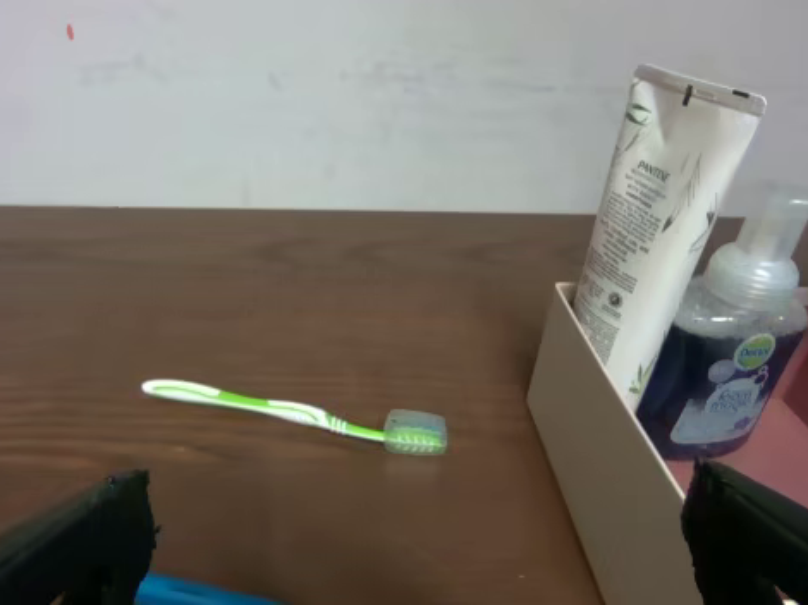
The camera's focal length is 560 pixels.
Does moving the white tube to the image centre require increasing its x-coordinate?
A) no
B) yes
A
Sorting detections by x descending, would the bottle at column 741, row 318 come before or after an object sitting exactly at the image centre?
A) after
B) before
B
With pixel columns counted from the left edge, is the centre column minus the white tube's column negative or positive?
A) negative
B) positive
A
